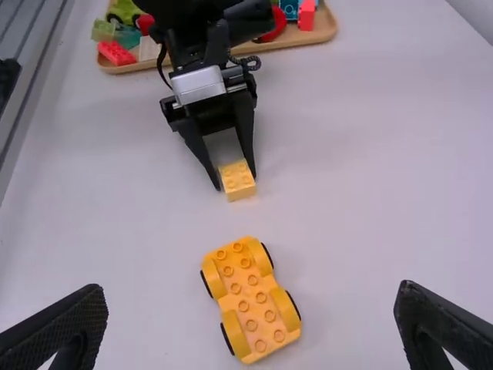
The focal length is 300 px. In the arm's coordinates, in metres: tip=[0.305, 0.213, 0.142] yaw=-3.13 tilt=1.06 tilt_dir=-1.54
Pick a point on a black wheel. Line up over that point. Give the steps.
Black wheel: at (223, 331)
Going straight down, the gripper lands at: (262, 354)
Error right in the image ~ -0.029 m
Error up in the image ~ 0.016 m
Image right, in the arm's axes = (cos(yaw), sin(yaw)) = (cos(-3.13), sin(-3.13)) = (-1.000, -0.012)
Image up, in the arm's axes = (-sin(yaw), cos(yaw)) = (0.012, -1.000)
Move = error right * image right + error up * image up = -0.029 * (-1.000, -0.012) + 0.016 * (0.012, -1.000) = (0.029, -0.016) m
New position = tip + move = (0.305, 0.213) + (0.029, -0.016) = (0.334, 0.197) m
Length of the move = sqrt(0.029**2 + (-0.016)**2) = 0.033 m
Lined up already (within 0.02 m)? 0.033 >= 0.02, so no
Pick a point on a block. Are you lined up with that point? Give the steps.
Block: at (239, 181)
Going straight down, the gripper lands at: (262, 354)
Error right in the image ~ -0.018 m
Error up in the image ~ 0.160 m
Image right, in the arm's axes = (cos(yaw), sin(yaw)) = (cos(-3.13), sin(-3.13)) = (-1.000, -0.012)
Image up, in the arm's axes = (-sin(yaw), cos(yaw)) = (0.012, -1.000)
Move = error right * image right + error up * image up = -0.018 * (-1.000, -0.012) + 0.160 * (0.012, -1.000) = (0.020, -0.160) m
New position = tip + move = (0.305, 0.213) + (0.020, -0.160) = (0.325, 0.053) m
Length of the move = sqrt(0.020**2 + (-0.160)**2) = 0.161 m
Lined up (within 0.02 m)? 0.161 >= 0.02, so no
